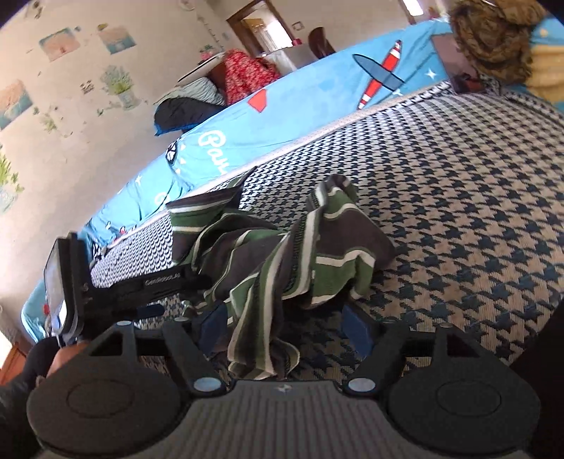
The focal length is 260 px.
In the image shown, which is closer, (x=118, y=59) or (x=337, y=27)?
(x=118, y=59)

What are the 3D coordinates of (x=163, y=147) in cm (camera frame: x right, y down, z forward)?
(-93.5, -76.0, 178.3)

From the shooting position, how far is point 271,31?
3274mm

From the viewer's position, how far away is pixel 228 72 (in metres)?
1.324

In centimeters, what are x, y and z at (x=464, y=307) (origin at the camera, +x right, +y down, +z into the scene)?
(12.4, 4.2, 14.7)

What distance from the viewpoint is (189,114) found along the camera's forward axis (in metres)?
1.536

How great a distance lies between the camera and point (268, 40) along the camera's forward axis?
3396mm

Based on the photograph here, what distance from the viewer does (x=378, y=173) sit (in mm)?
322

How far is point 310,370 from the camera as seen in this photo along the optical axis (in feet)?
0.588

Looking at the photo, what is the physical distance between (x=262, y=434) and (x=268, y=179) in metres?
0.503

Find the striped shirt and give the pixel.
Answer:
[282,258]

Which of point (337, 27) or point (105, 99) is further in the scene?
point (337, 27)

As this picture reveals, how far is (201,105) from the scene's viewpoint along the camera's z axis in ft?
5.010

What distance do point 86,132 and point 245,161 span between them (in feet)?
4.987

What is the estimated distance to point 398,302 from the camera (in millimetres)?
182

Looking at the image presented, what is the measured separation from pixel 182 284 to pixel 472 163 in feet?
1.084

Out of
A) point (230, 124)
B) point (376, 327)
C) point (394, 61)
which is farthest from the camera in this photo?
point (230, 124)

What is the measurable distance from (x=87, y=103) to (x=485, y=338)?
2.211 meters
